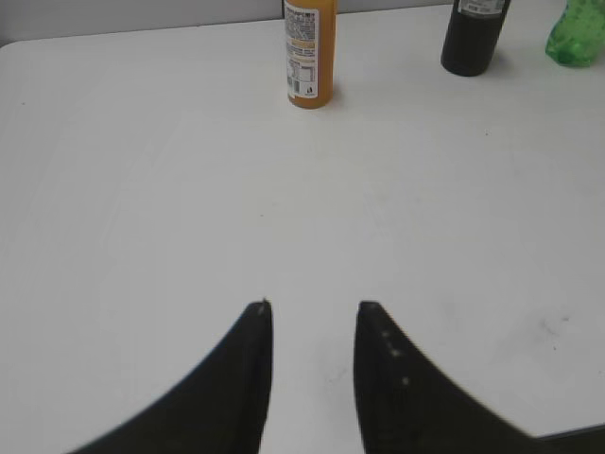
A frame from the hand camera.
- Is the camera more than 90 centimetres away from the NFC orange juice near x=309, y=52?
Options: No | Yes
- No
